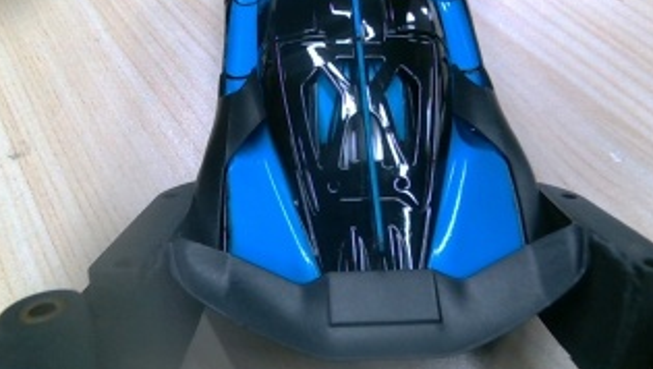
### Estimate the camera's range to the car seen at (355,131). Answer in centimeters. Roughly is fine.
9 cm, roughly.

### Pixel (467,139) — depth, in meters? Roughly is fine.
Approximately 0.08 m.

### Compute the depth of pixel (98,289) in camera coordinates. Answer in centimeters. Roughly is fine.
I'd say 6 cm.

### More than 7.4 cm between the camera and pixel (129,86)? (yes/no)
yes

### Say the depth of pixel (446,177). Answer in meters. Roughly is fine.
Close to 0.09 m.

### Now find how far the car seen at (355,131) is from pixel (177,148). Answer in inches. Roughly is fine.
About 2 in, straight-line.

